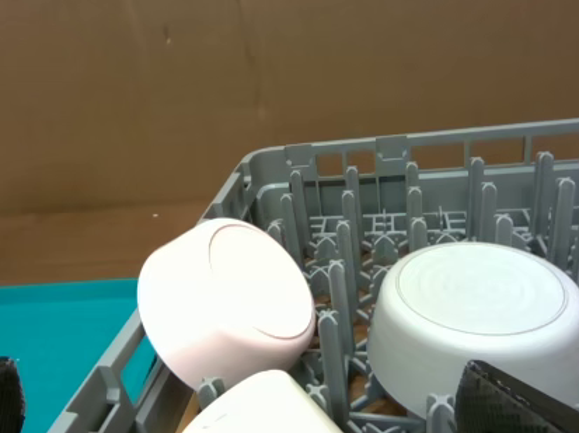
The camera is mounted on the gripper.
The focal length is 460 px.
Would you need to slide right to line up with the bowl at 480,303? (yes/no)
yes
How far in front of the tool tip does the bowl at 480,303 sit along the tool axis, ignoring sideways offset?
roughly 11.7 cm
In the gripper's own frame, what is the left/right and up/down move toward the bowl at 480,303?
12.1 cm right, then 6.2 cm down
